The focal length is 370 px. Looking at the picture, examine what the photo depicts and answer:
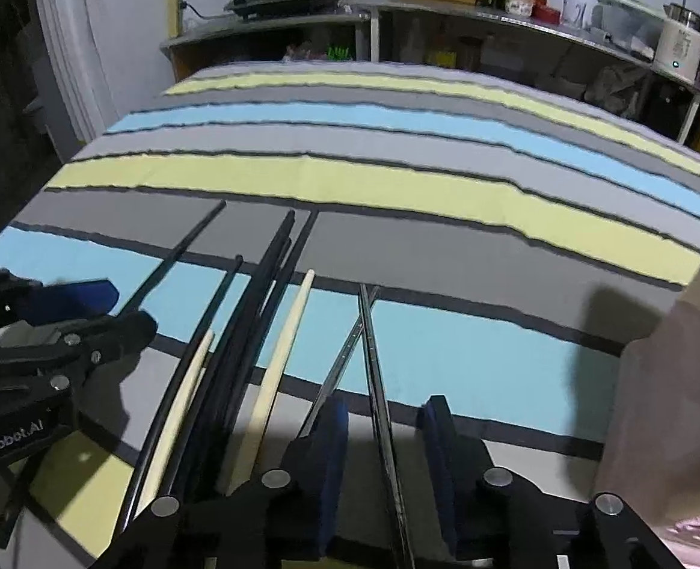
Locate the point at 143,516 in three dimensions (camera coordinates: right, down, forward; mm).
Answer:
(-46, 48, 59)

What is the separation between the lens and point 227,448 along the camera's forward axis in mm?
120

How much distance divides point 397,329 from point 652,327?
0.13 meters

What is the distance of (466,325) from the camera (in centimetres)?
14.6

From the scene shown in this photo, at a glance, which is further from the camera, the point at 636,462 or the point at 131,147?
the point at 131,147

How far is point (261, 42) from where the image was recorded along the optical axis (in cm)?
110.1

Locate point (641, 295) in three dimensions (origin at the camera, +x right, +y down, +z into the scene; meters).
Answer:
(0.152, 0.003, 0.150)

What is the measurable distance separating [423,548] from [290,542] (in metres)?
0.06

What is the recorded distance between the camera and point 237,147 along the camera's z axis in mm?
265

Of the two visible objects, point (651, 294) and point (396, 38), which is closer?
point (651, 294)

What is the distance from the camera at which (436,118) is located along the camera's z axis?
279mm

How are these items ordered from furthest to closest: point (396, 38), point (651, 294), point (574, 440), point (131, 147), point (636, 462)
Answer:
1. point (396, 38)
2. point (131, 147)
3. point (651, 294)
4. point (574, 440)
5. point (636, 462)

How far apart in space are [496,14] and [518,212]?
40.55 inches

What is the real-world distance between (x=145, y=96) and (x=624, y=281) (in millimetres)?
1397

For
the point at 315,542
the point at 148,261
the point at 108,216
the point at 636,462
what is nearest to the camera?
the point at 315,542

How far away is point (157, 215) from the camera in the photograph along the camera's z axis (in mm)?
217

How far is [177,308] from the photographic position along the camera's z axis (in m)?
0.17

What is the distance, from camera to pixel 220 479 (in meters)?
0.11

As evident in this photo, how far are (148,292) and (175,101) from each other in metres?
0.32

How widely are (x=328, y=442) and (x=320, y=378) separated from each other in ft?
0.16

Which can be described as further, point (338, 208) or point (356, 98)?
point (356, 98)

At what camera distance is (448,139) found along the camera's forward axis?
0.25 meters

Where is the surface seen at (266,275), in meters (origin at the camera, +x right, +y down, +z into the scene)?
(-0.039, -0.004, 0.172)
